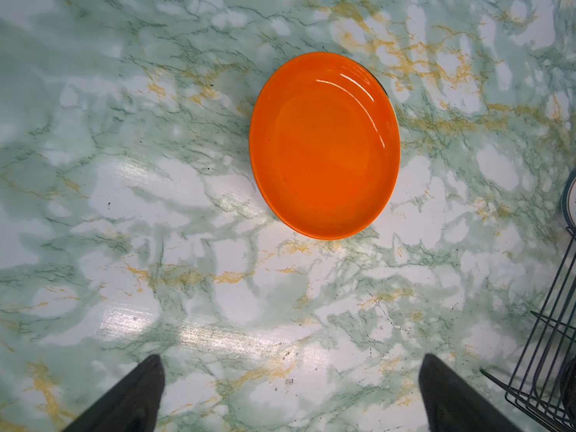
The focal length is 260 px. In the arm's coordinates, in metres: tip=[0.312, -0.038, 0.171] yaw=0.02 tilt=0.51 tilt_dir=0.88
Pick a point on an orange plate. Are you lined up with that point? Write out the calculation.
Orange plate: at (324, 129)
Spot straight below the gripper: (227, 262)
Offset right in the image ≈ 0.092 m
Offset up in the image ≈ 0.117 m
Image right, in the arm's axes = (cos(yaw), sin(yaw)) = (cos(0.02), sin(0.02)) = (1.000, 0.020)
Image up, in the arm's axes = (-sin(yaw), cos(yaw)) = (-0.020, 1.000)
Move = offset right × image right + offset up × image up = 0.092 × (1.000, 0.020) + 0.117 × (-0.020, 1.000) = (0.090, 0.119) m
Target = tip + move = (0.312, -0.038) + (0.090, 0.119) = (0.402, 0.081) m
Length of the move = √(0.090² + 0.119²) = 0.149 m
Lined up (within 0.02 m)? 0.149 ≥ 0.02, so no
